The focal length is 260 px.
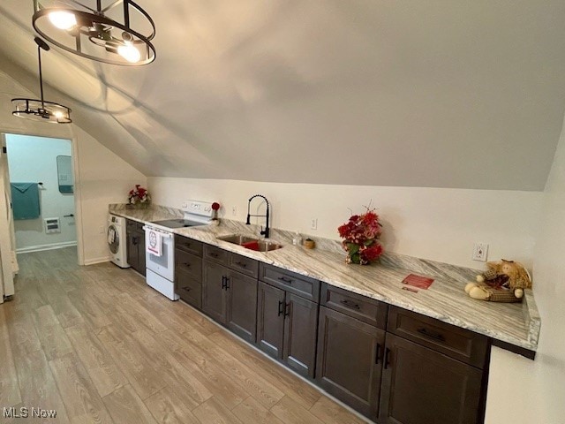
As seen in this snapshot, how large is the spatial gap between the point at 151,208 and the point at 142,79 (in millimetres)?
3137

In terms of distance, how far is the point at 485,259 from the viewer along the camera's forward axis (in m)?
1.64

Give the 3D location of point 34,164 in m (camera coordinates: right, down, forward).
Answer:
(-4.80, -0.91, 4.98)

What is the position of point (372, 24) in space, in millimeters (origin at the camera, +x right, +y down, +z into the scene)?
(392, -821, 1125)

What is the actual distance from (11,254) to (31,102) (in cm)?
239

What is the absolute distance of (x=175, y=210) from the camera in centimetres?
427

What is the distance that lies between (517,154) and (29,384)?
3453 mm

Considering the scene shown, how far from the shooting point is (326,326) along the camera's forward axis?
5.76ft

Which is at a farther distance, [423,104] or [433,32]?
[423,104]

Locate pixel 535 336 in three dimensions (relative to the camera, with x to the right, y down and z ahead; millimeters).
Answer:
(1020, 500, 1036)

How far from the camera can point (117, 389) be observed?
1813 mm

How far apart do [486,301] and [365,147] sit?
1.16 meters

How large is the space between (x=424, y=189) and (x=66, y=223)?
21.8 feet

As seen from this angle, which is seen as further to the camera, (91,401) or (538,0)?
(91,401)

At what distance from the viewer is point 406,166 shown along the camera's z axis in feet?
5.82

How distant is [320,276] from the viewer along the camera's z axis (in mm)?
1744

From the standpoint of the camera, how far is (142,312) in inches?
113

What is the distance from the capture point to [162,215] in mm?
4238

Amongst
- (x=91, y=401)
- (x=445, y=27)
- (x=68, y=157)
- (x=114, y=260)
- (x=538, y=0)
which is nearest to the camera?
(x=538, y=0)

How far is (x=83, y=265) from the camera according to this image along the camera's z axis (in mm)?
4266

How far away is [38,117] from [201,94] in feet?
5.50

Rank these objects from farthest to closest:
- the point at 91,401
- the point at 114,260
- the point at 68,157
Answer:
the point at 68,157 → the point at 114,260 → the point at 91,401
